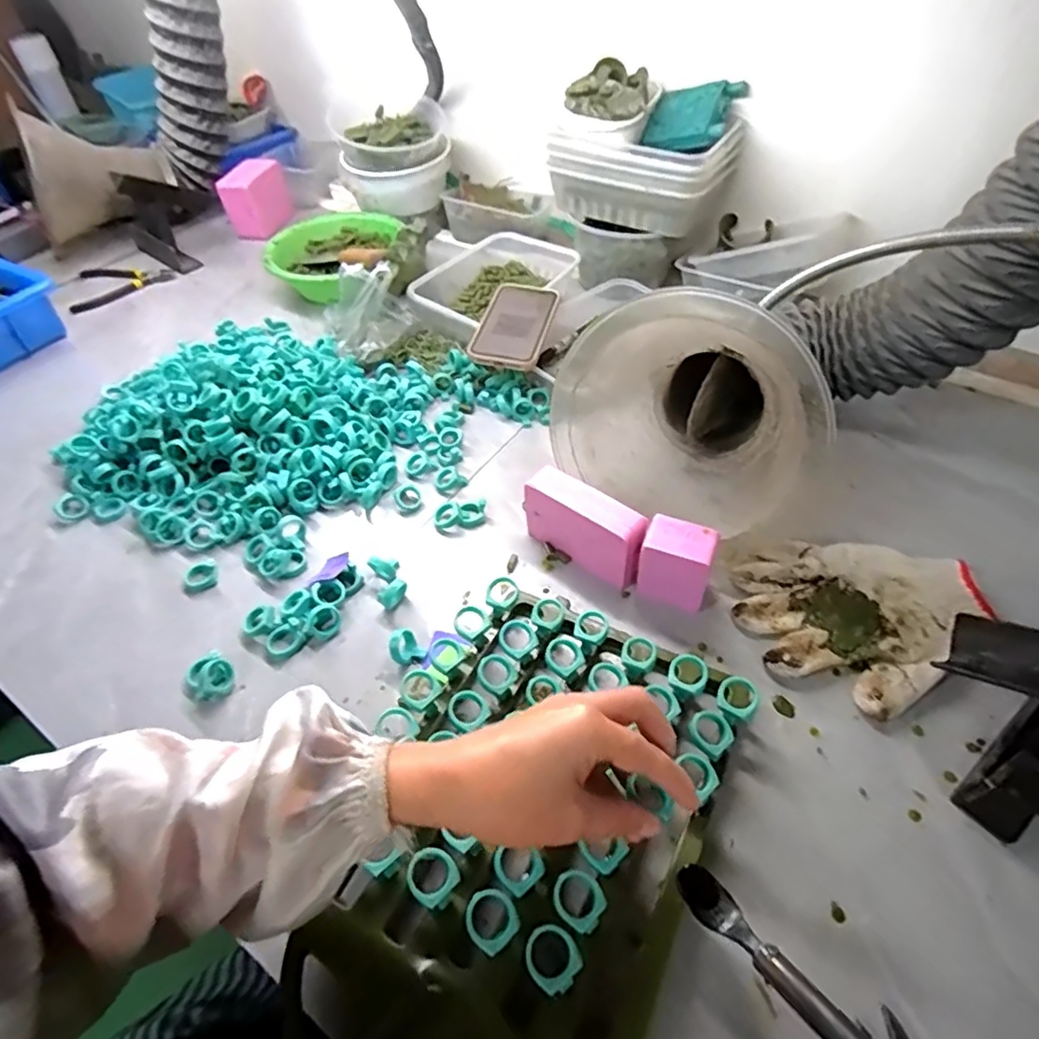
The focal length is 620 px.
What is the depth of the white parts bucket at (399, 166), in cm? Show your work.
Opposite edges: (329, 129), (449, 129)
True span ≈ 18.2 cm
Apparent span = 449 - 329 = 120 px
Distance from the camera = focal length × true span / apparent span = 620 × 18.2 / 120 = 94.0 cm
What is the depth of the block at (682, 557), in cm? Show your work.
Opposite edges: (688, 521), (664, 603)
True span ≈ 7.0 cm
Apparent span = √((688 - 664)² + (603 - 521)²) = 85 px
Distance from the camera = focal length × true span / apparent span = 620 × 7.0 / 85 = 51.1 cm
